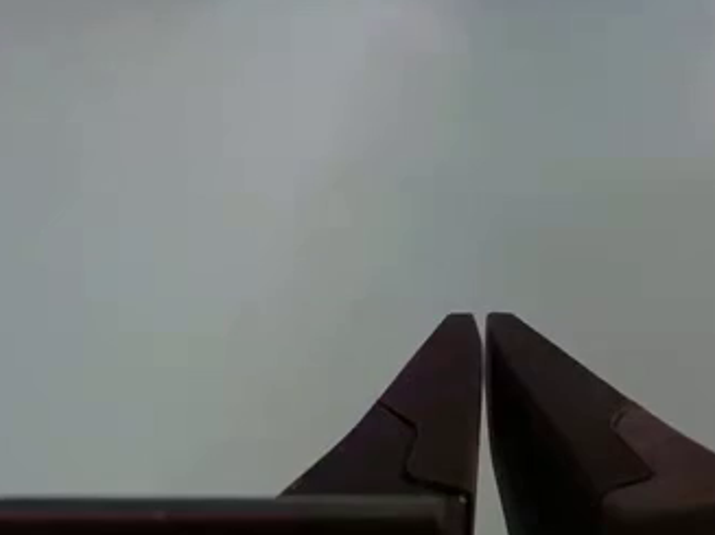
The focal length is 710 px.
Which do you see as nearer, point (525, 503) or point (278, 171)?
point (525, 503)

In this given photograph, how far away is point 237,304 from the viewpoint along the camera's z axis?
0.25m

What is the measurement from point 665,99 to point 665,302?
0.12m

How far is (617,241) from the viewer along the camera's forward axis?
0.27 metres

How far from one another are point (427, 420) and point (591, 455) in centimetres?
1.7

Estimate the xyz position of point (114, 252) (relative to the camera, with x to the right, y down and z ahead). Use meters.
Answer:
(-0.086, -0.006, 0.266)

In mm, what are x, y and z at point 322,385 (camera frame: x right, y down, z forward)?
(-11, 38, 236)

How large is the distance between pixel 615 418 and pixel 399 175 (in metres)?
0.23

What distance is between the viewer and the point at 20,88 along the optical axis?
316mm

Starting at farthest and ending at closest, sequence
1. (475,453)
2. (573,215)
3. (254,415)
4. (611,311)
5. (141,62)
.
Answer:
(141,62), (573,215), (611,311), (254,415), (475,453)

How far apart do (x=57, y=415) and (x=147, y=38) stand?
18.9 centimetres

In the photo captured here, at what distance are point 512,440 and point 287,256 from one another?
0.607 feet

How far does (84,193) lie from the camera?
0.28 meters

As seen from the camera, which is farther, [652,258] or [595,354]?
[652,258]

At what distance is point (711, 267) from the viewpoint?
0.879ft

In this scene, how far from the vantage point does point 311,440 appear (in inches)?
8.84

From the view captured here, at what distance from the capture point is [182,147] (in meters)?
0.30

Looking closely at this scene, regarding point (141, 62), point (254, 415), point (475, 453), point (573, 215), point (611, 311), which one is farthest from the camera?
point (141, 62)

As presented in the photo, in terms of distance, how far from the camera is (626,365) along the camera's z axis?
242mm

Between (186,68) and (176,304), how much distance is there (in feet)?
0.42

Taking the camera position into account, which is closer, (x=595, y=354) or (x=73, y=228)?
(x=595, y=354)

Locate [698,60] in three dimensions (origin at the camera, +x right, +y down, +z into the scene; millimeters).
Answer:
(173, -106, 345)

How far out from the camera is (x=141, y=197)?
11.08 inches
